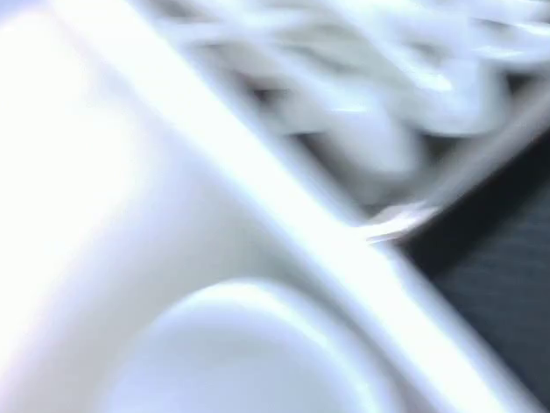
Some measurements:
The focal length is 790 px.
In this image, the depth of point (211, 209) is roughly 436 millimeters.
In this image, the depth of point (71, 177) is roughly 466 millimeters.
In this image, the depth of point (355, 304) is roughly 368 millimeters.
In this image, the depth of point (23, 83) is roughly 485 millimeters.
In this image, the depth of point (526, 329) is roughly 389 millimeters.
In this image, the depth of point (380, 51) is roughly 401 millimeters.
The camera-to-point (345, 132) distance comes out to 402 millimeters.
